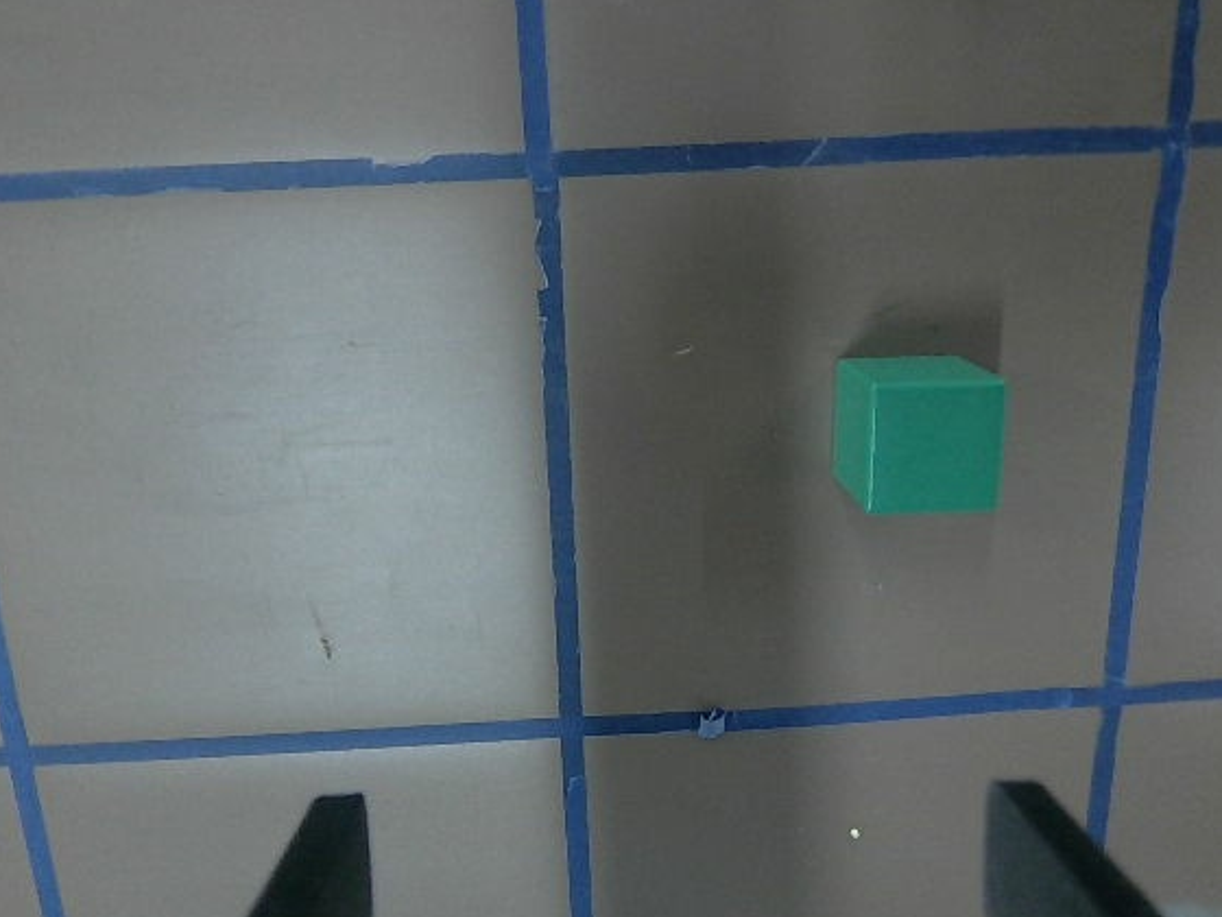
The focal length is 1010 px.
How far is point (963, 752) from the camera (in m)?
0.457
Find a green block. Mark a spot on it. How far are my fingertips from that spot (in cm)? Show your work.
Where the fingertips would meet: pixel (668, 809), depth ≈ 16.0 cm
Green block: pixel (919, 433), depth ≈ 37.1 cm
Ahead = object depth − fingertip depth = 37.1 − 16.0 = 21.1 cm
Right of the fingertips ≈ 10.8 cm
Down from the fingertips ≈ -6.1 cm
Distance = √(ahead² + right² + down²) = √(21.1² + 10.8² + (-6.1)²) = 24.5 cm
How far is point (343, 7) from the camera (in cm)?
36.5
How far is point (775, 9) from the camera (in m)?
0.370
